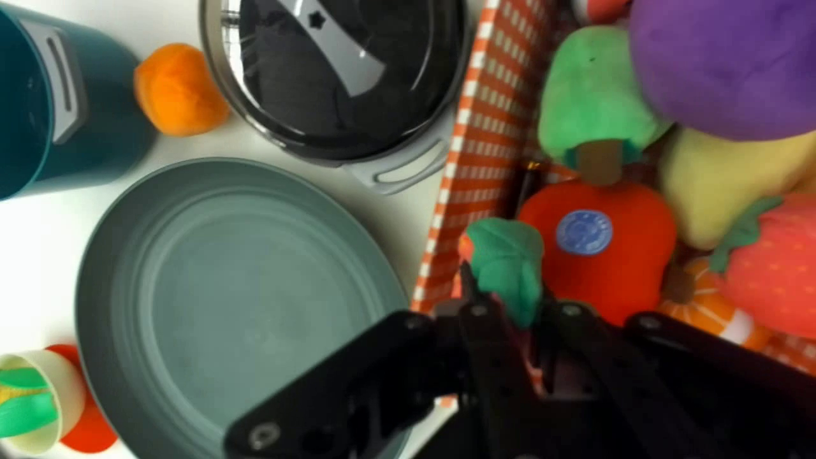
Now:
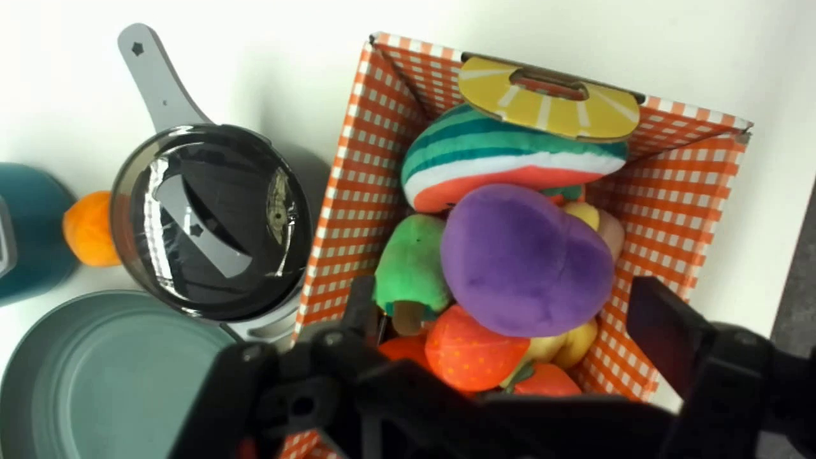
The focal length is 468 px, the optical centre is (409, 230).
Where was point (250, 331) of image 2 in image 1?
[375, 177]
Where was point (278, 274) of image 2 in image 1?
[414, 86]
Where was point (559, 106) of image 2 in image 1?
out of view
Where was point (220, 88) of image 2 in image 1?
out of view
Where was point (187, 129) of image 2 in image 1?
out of view
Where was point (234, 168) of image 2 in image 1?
out of view
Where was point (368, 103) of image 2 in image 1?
out of view
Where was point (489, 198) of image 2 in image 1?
out of view
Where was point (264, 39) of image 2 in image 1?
out of view
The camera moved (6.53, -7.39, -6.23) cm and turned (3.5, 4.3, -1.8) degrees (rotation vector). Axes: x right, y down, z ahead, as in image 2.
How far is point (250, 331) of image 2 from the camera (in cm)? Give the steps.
Same point in image 1: (375, 177)
Lens distortion: small
Corrected for the turn = (375, 177) rotated by (-3.5, -4.3, 1.8) degrees = (341, 204)
Parallax in y = 204 - 331 = -127 px
Pixels from centre = 204 - 230 = -26 px
Depth = (focal length * move down - pixels from centre * move ahead) / parallax = (468 * (-7.39) - (-26) * (-6.23)) / (-127) = (-3458.52 - 161.98) / (-127) = -3620.5 / (-127) = 28.5 cm
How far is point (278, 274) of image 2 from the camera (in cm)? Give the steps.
Same point in image 1: (414, 86)
Lens distortion: small
Corrected for the turn = (414, 86) rotated by (-3.5, -4.3, 1.8) degrees = (383, 116)
Parallax in y = 116 - 274 = -158 px
Pixels from centre = 116 - 230 = -114 px
Depth = (focal length * move down - pixels from centre * move ahead) / parallax = (468 * (-7.39) - (-114) * (-6.23)) / (-158) = (-3458.52 - 710.22) / (-158) = -4168.74 / (-158) = 26.4 cm
